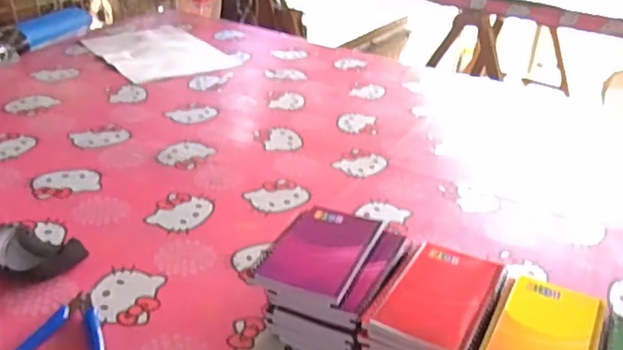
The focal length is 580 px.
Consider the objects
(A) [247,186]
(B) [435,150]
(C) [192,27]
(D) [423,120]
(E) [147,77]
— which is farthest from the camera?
(C) [192,27]

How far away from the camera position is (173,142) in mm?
918

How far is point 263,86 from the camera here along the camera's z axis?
3.700 feet

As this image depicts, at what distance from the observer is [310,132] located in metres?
0.964

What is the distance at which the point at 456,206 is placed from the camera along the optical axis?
770mm

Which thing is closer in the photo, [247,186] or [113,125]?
[247,186]

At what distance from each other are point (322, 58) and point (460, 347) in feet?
3.034

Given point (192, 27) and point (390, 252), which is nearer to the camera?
point (390, 252)

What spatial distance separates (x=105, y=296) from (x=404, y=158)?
1.543 feet

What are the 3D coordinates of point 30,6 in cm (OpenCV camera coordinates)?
(-59.8, -36.3, 135.6)

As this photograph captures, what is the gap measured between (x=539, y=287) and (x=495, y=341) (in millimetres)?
89

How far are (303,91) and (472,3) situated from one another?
1223mm

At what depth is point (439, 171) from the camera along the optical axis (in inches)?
33.52

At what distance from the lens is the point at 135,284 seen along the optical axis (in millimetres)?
628

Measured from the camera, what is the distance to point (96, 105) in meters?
1.023

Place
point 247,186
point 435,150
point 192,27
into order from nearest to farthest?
point 247,186 → point 435,150 → point 192,27

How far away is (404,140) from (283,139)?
0.639ft

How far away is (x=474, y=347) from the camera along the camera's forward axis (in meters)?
0.455

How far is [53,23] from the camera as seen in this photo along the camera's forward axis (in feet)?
4.456

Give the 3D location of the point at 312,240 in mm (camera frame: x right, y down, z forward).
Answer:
(3, 65, 568)

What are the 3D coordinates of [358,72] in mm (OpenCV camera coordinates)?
(100, -209, 1208)

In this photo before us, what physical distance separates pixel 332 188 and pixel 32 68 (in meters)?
0.694

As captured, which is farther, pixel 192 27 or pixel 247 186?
pixel 192 27
